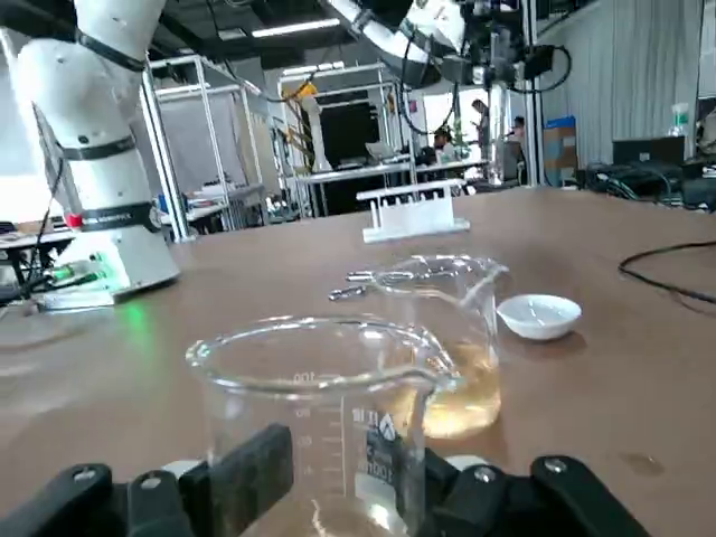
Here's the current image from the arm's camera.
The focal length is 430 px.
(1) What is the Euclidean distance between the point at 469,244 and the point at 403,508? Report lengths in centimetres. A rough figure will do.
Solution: About 69 centimetres, straight-line.
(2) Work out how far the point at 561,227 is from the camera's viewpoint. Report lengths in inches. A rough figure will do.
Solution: The camera is 30 inches from the point at 561,227.
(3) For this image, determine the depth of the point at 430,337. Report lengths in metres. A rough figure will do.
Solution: I'd estimate 0.16 metres.
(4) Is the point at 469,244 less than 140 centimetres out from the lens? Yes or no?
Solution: Yes.
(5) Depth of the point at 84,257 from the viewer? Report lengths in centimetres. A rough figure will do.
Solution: The depth is 71 centimetres.
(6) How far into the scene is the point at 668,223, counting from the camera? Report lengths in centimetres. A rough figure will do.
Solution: Somewhere near 69 centimetres.
